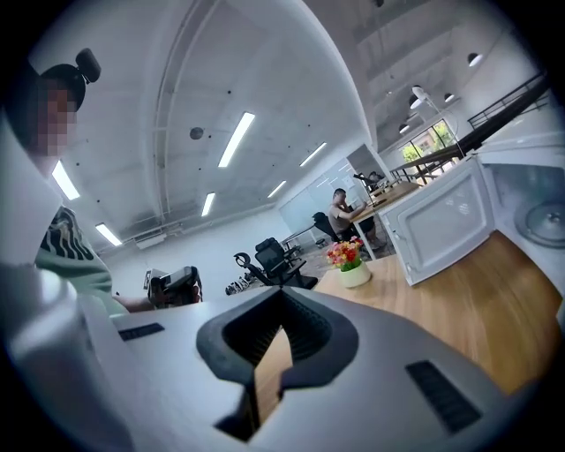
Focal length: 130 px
- How far does pixel column 214, row 190 lie from the point of view of this shot in metres?
- ~4.42 meters
- How far does pixel column 232, row 237 lie from the point of view of this shot in metres?
- ~5.22 meters
- How far does pixel column 305, row 207 lie from the point of view of this shot in metres?
- ~6.10 meters
- How far does pixel column 250, row 282 lie from the point of view of this shot in metres?
- ~4.68 meters
- How far does pixel column 184, row 184 lie from the point of view of this shot in metres?
- ~3.20 meters
